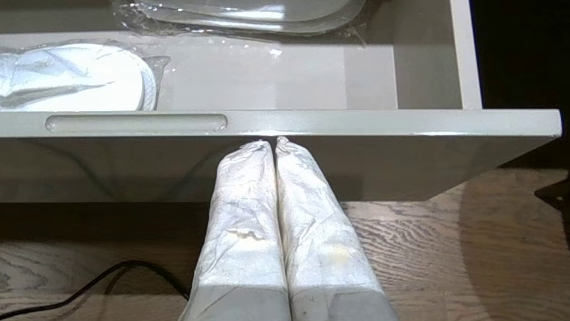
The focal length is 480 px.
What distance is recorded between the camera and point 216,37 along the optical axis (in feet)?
1.817

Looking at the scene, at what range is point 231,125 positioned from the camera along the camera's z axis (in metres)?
0.311

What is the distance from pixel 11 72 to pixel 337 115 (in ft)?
1.194

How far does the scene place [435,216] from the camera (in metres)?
0.914

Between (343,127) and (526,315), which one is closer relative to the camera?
(343,127)

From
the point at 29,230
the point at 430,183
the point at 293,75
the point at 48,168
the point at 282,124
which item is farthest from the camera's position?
the point at 29,230

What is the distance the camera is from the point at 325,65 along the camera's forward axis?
55.4cm

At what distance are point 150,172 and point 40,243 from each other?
0.597 m

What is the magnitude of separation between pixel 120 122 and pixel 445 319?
2.458 ft

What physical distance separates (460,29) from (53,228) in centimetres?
76.7

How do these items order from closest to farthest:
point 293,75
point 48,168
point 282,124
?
point 282,124 < point 48,168 < point 293,75

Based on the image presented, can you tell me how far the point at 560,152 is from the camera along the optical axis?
97.3 cm

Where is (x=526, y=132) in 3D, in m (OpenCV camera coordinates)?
(0.155, -0.017, 0.326)

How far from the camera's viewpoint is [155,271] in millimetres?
844

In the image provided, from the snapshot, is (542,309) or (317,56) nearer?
(317,56)

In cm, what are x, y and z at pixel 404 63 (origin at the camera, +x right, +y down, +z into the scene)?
(12.4, -10.1, 52.4)

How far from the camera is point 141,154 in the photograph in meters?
0.340

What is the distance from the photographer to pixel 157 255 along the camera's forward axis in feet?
2.797

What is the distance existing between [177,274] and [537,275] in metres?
0.656

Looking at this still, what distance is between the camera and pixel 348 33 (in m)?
0.563

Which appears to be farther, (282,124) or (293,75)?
(293,75)

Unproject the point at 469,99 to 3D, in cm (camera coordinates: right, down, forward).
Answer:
(14.1, -4.6, 38.9)

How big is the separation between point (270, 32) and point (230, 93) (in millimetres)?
81
